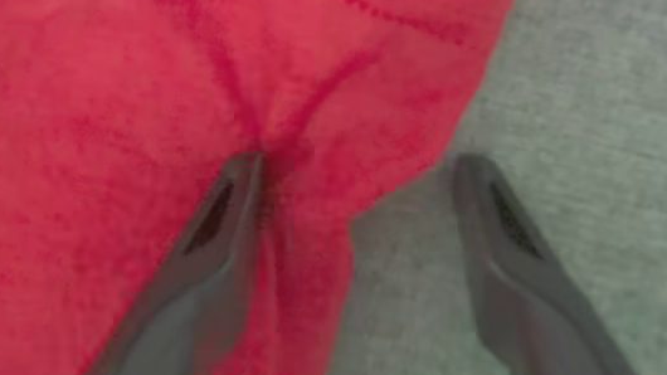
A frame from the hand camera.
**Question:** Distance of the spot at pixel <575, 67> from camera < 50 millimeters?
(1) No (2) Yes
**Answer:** 1

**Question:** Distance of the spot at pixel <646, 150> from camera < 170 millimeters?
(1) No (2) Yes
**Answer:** 2

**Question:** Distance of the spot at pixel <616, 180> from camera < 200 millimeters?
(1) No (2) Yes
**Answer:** 2

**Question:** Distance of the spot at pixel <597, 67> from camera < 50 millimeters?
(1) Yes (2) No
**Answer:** 2

